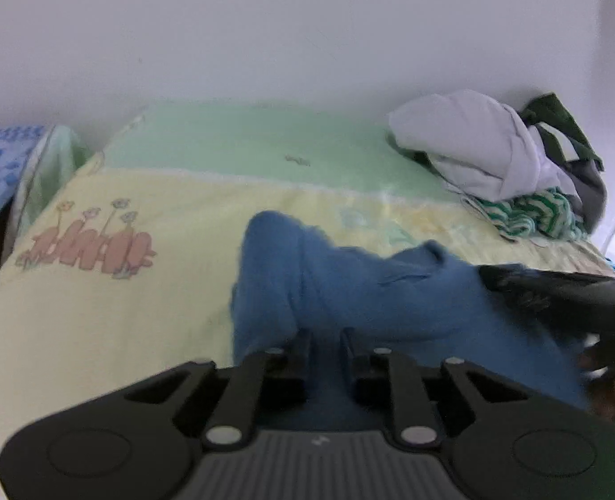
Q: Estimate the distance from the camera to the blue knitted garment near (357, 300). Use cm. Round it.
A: Estimated at 16 cm.
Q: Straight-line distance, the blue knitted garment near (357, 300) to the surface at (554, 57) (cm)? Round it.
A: Best guess: 63 cm.
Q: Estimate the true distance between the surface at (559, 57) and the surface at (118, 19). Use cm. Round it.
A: It comes to 77 cm.
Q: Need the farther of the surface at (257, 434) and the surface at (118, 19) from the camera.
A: The surface at (118, 19), by depth.
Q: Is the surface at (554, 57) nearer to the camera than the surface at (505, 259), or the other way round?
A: Looks like the surface at (505, 259).
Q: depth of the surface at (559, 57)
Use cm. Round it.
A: Its depth is about 41 cm.
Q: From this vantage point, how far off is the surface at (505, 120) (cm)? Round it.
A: Estimated at 36 cm.
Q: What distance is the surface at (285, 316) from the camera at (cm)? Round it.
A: I'd say 14 cm.
